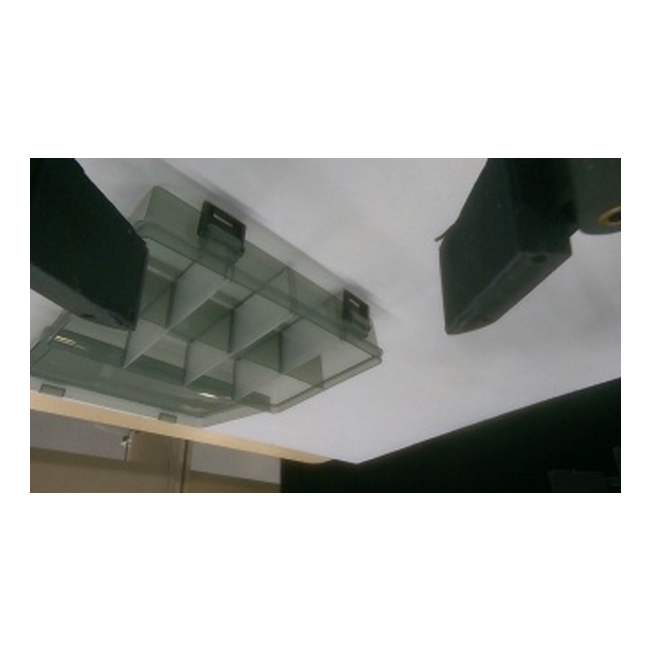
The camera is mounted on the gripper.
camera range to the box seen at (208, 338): 0.264 metres
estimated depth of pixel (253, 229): 0.238 metres
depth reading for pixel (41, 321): 0.292 metres
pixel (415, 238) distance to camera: 0.255 metres
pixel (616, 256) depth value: 0.289 metres
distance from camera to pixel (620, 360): 0.423 metres
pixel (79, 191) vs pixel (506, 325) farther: pixel (506, 325)
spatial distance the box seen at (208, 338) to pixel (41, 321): 0.138 metres
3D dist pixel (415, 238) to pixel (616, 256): 0.164 metres
